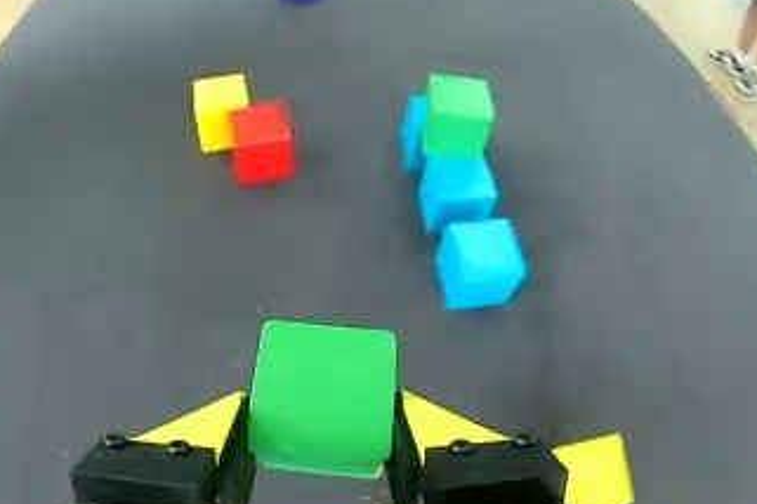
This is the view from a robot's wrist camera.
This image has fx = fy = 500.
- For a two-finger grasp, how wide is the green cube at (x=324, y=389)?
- Around 29 mm
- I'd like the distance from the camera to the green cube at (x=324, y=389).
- Around 94 mm
